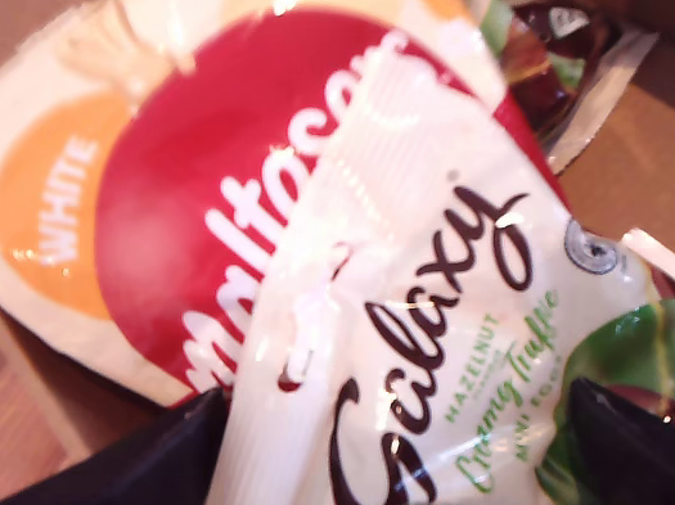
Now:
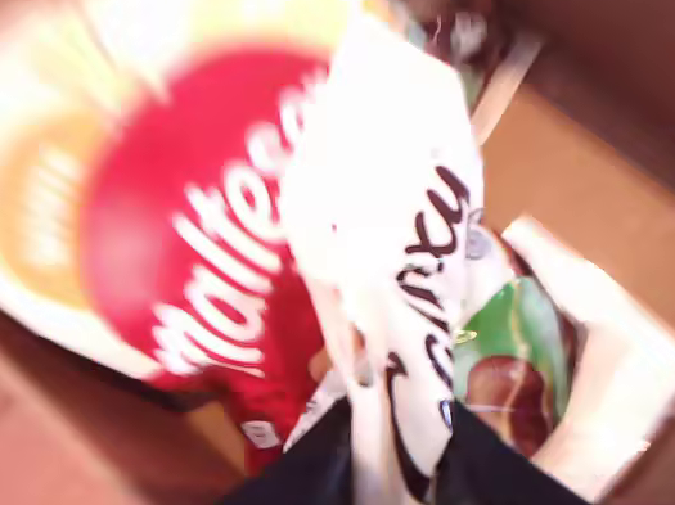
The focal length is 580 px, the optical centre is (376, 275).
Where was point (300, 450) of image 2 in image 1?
on the gripper
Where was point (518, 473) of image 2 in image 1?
on the gripper
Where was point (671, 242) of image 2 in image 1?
out of view
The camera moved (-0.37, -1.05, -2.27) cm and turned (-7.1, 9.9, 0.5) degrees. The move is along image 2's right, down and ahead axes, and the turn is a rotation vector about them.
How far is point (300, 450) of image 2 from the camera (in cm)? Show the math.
In image 1: it moves with the camera, so can't triangulate
Estimated depth: about 9.8 cm
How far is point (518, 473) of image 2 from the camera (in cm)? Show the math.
In image 1: it moves with the camera, so can't triangulate
Estimated depth: about 8.9 cm
